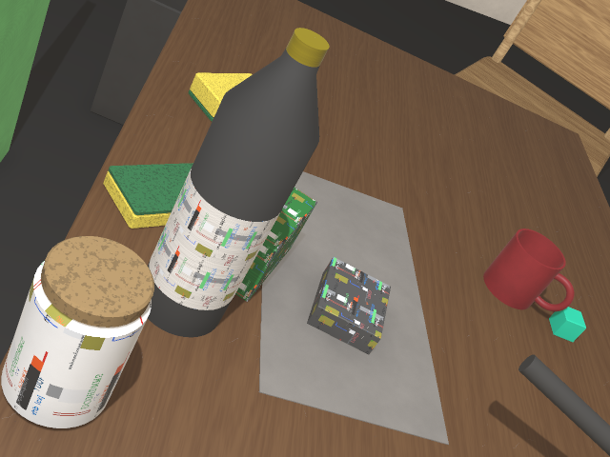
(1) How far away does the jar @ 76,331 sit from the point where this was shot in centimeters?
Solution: 56cm
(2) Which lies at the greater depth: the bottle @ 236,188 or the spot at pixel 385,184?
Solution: the spot at pixel 385,184
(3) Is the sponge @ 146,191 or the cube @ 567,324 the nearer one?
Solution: the sponge
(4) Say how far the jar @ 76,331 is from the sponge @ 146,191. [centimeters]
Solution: 32cm
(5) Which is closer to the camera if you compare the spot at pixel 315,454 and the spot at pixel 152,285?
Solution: the spot at pixel 152,285
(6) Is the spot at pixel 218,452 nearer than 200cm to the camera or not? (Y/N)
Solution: Y
